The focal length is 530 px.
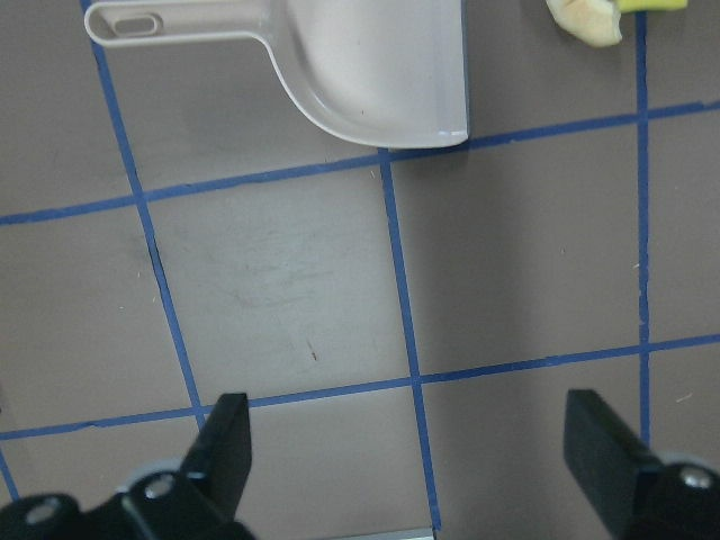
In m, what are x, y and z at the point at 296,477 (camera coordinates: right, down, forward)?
(-0.082, 0.236, 0.594)

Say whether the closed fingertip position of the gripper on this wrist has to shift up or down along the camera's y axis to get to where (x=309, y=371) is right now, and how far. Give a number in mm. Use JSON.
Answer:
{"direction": "down", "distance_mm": 71}

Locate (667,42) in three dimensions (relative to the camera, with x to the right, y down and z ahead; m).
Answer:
(0.265, -0.201, 0.465)

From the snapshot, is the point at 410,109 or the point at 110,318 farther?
the point at 110,318

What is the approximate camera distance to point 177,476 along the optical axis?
0.328ft

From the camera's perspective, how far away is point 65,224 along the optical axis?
518mm

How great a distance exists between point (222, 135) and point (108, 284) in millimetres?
194

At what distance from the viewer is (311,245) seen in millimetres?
520

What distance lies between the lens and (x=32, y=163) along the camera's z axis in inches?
19.76

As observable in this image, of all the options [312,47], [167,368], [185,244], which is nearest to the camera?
[312,47]

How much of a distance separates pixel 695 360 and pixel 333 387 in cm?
38.0

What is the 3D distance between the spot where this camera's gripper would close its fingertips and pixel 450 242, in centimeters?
37.0

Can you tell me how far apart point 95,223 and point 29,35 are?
17.6cm

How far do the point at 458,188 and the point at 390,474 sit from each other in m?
0.33

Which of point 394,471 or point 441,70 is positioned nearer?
point 441,70

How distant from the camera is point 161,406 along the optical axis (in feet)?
1.88

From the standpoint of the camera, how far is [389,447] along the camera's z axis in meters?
0.58

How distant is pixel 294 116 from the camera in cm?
48.7

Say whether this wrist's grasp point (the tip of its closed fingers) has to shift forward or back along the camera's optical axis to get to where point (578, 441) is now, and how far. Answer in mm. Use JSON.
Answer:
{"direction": "back", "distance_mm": 24}

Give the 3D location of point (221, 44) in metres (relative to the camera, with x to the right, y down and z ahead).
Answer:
(-0.133, -0.201, 0.470)

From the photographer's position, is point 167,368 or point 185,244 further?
point 167,368

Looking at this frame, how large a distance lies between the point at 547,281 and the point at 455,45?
0.24m

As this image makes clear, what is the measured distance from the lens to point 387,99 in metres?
0.48

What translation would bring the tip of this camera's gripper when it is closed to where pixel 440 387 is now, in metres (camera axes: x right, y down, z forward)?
(0.064, 0.088, 0.400)

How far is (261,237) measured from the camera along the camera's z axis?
0.52m

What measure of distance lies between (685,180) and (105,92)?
549 mm

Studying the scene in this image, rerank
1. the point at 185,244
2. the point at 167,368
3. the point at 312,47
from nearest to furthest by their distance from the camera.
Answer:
the point at 312,47 < the point at 185,244 < the point at 167,368
